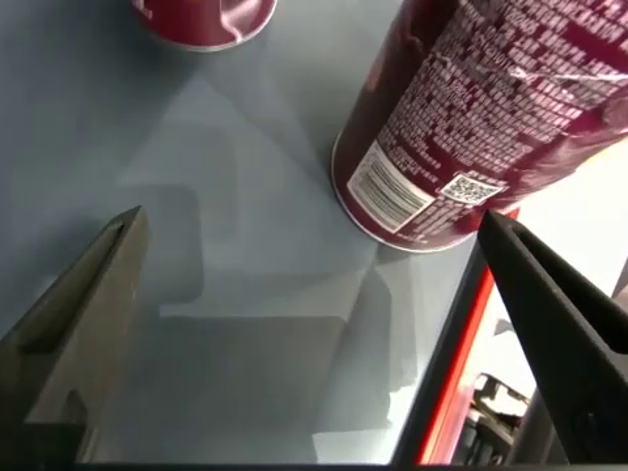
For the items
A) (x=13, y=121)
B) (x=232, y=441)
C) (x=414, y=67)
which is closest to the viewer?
(x=414, y=67)

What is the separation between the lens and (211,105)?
17.9 centimetres

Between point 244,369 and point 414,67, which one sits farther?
point 244,369

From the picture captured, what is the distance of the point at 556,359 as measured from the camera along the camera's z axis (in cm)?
9.5

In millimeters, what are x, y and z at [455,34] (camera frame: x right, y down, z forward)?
(29, -41, 91)

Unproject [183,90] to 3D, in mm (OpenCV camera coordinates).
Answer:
(-56, -61, 180)

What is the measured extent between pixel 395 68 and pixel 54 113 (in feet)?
0.46

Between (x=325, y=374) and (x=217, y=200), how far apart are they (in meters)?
0.08

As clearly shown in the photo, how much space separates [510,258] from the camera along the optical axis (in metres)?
0.11

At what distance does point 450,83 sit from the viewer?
0.10 m

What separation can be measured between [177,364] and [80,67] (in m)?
0.13

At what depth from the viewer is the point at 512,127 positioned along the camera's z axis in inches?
3.77

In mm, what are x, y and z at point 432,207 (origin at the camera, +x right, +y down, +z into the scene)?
(36, -8, 133)

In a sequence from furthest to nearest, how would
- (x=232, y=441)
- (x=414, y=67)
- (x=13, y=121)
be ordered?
1. (x=13, y=121)
2. (x=232, y=441)
3. (x=414, y=67)

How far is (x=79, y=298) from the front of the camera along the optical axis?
3.44 inches

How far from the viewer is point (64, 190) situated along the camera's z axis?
159 mm

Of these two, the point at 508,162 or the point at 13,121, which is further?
the point at 13,121

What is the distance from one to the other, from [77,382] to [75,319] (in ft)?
0.04

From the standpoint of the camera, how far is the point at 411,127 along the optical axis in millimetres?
114

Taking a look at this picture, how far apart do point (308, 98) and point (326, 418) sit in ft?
0.42

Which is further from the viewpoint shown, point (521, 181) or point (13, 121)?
point (13, 121)

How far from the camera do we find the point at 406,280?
16.7 centimetres

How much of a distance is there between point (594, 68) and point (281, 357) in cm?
11.9
